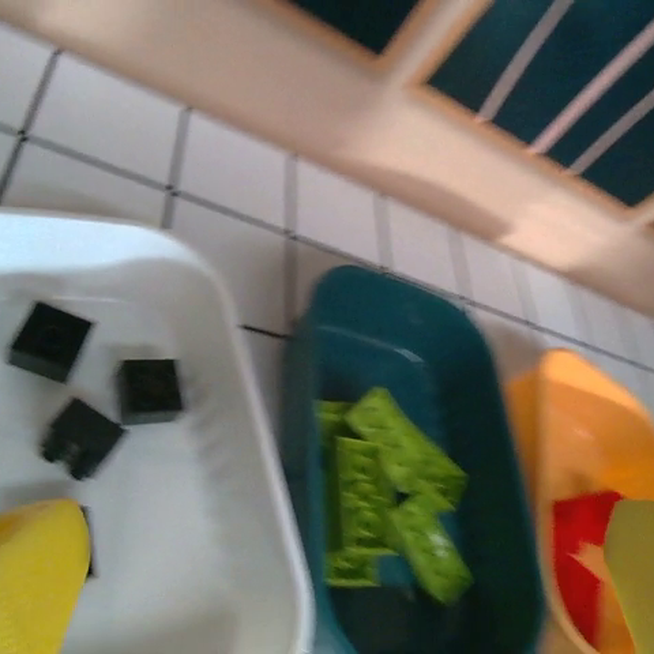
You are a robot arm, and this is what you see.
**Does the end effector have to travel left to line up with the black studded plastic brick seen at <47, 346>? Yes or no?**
yes

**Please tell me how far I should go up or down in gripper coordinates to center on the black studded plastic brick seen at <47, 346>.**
down 2.2 inches

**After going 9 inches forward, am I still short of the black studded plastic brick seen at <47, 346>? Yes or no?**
no

